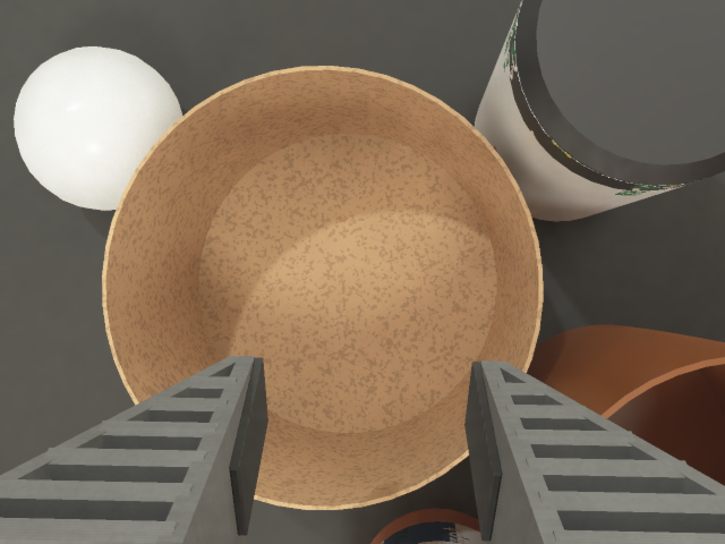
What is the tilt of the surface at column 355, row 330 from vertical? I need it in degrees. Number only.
90
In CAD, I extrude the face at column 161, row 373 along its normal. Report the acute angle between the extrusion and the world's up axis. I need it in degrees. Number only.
90
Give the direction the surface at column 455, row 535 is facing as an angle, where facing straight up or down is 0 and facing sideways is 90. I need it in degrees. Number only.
90
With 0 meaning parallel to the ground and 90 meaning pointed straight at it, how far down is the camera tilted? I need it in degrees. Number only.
86
